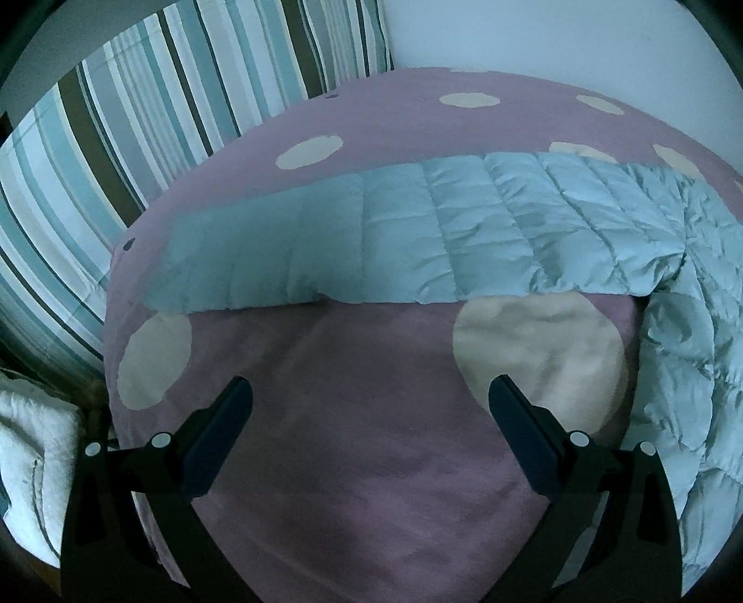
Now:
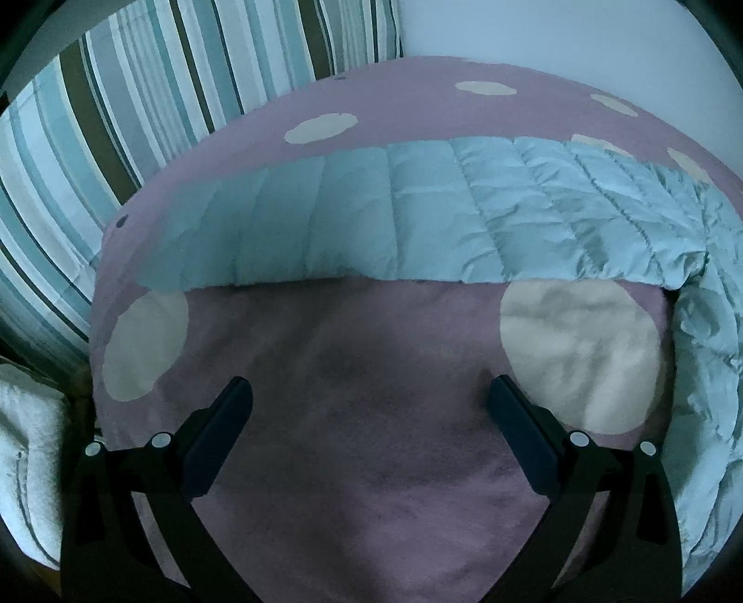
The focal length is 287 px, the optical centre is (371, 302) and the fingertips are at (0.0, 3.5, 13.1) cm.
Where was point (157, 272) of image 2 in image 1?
[162, 296]
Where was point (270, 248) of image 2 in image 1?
[258, 275]
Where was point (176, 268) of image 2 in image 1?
[179, 292]
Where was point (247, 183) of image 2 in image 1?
[238, 212]
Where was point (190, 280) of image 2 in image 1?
[191, 303]
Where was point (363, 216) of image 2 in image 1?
[336, 244]
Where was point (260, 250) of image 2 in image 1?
[249, 276]
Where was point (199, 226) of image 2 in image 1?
[198, 252]
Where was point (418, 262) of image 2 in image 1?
[380, 286]
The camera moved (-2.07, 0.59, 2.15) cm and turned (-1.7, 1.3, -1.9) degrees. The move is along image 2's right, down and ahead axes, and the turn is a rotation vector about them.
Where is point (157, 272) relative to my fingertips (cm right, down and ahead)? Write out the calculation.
Same point in image 1: (162, 296)
Lens distortion: too large to triangulate
Depth by eye ≈ 17.1 cm
Right of the camera ≈ -16.1 cm
Down from the camera ≈ -2.2 cm
Offset = (right, down, depth) - fingertips = (-16.1, -2.2, 17.1) - (0.0, 3.5, 13.1) = (-16.1, -5.7, 4.0) cm
If I closed now, would that point be between the fingertips? no
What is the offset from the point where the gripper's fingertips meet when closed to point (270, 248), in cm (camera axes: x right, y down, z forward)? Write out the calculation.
Same point in image 1: (258, 275)
Lens distortion: too large to triangulate
Depth by eye ≈ 16.0 cm
Right of the camera ≈ -5.9 cm
Down from the camera ≈ -3.2 cm
Offset = (right, down, depth) - fingertips = (-5.9, -3.2, 16.0) - (0.0, 3.5, 13.1) = (-5.9, -6.7, 2.9) cm
If I closed now, would that point be between the fingertips? no
